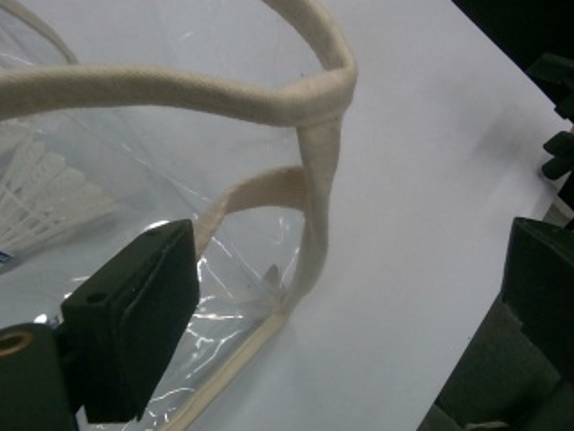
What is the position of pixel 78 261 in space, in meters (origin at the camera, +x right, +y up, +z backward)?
(-0.129, -0.028, -0.249)

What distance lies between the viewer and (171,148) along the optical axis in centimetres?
30.3

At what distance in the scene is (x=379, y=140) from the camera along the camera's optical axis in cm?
38.4

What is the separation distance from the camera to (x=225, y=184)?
0.31m

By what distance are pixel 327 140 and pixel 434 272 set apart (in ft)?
0.94

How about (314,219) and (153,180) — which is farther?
(153,180)

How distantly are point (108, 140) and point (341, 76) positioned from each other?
0.25 meters

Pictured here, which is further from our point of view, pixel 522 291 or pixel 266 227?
pixel 266 227

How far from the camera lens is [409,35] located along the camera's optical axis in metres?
0.48

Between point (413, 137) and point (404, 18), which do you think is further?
point (404, 18)

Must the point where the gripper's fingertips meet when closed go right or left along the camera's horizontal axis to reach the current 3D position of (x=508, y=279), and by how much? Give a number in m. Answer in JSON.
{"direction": "right", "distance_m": 0.036}

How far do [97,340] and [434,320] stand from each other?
0.31 meters

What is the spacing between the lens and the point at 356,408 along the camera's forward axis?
26.7 centimetres

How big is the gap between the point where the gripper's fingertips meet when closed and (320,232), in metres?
0.02

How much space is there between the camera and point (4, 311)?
22.5cm

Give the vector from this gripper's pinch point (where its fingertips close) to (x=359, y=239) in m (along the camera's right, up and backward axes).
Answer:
(0.045, -0.013, -0.215)

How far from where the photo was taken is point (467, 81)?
48.0 centimetres

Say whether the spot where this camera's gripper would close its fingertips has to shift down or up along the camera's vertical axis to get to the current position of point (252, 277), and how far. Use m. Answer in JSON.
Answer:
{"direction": "down", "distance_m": 0.037}

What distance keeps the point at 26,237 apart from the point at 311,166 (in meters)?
0.22

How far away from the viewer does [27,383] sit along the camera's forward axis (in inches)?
2.12

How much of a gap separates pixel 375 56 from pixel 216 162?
0.24 m

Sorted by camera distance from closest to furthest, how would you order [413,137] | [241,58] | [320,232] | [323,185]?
[323,185] → [320,232] → [241,58] → [413,137]

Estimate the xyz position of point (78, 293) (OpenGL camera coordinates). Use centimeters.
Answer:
(-3.4, -1.3, -6.6)

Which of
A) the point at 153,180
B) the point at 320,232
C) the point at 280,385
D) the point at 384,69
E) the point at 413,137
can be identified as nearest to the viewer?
the point at 320,232

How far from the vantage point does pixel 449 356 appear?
0.31 m

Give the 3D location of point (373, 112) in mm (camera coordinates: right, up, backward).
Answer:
(91, 107, -399)

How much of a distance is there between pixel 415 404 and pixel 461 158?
262mm
